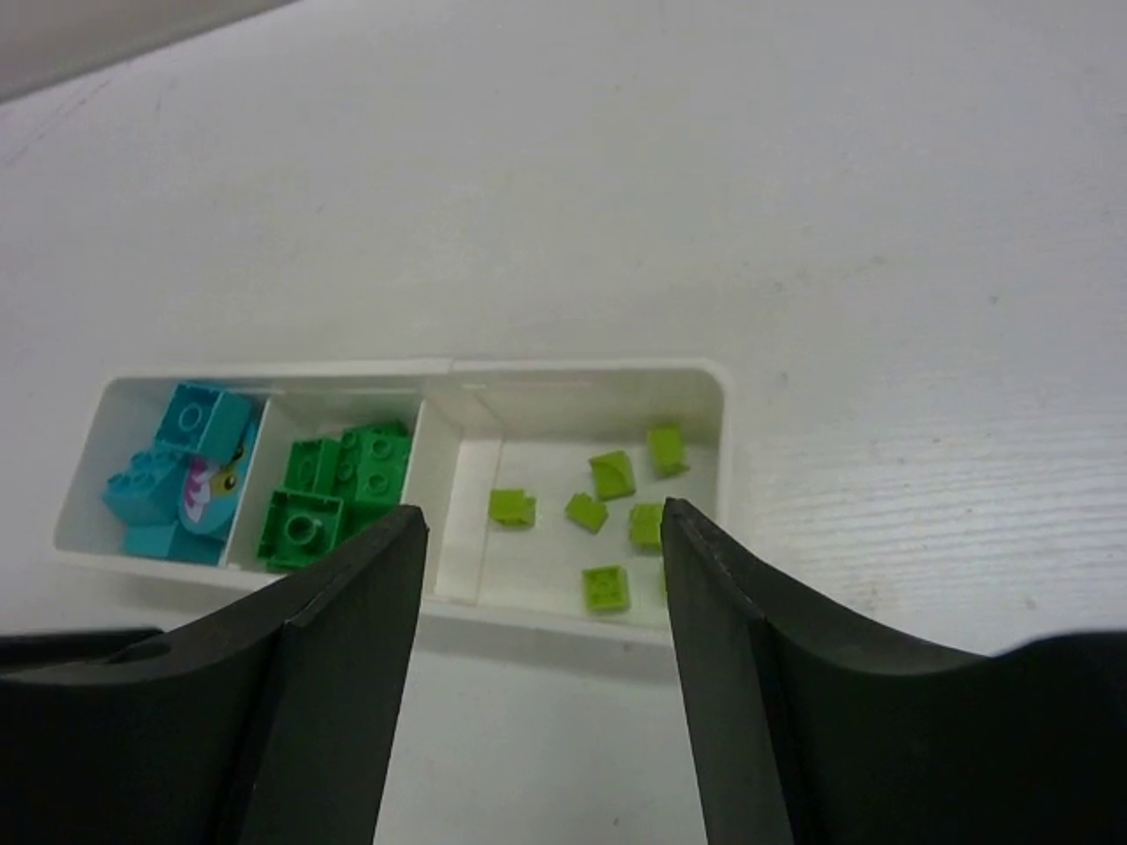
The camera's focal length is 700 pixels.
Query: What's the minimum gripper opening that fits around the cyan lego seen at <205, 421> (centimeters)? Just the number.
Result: 3.6
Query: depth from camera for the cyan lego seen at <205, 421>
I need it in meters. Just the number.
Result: 0.319
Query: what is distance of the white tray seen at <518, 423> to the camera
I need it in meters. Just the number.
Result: 0.315
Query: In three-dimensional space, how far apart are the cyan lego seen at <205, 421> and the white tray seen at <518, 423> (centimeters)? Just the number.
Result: 14.5
